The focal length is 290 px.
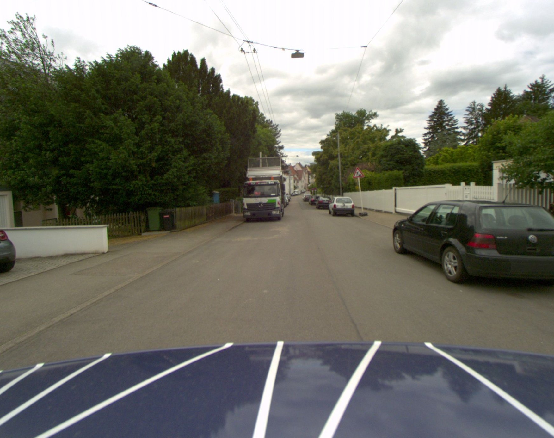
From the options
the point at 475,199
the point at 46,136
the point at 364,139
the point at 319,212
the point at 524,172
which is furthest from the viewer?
the point at 364,139

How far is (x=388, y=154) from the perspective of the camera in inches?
1114

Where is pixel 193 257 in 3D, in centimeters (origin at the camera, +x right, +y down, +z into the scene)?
(-235, 106, 825)

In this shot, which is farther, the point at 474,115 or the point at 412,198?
the point at 474,115

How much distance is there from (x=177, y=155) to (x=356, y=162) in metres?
29.8

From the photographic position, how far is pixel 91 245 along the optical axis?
817 centimetres

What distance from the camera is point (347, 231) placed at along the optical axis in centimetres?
1246

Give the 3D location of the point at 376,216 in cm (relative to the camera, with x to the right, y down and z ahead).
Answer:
(656, -20, 1885)

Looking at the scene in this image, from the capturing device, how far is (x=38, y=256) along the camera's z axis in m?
8.35

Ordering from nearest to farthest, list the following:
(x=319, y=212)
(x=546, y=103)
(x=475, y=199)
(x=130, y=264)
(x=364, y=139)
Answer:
(x=130, y=264) → (x=475, y=199) → (x=319, y=212) → (x=364, y=139) → (x=546, y=103)

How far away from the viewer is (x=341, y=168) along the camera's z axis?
37.1 m

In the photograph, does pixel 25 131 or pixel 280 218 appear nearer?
pixel 25 131

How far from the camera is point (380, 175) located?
23.9 metres

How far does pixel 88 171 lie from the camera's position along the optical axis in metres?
10.9

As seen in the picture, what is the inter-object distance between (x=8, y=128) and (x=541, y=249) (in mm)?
16569

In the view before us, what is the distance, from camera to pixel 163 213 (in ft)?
40.8

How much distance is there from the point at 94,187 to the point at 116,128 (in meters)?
2.51

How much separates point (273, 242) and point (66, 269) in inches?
232

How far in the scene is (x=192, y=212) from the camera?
14.2m

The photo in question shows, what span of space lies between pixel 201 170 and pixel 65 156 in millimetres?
5285

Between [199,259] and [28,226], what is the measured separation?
1388 cm

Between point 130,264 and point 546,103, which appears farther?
point 546,103

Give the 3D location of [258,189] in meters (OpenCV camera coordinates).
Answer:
(-1.35, -2.19, 20.87)
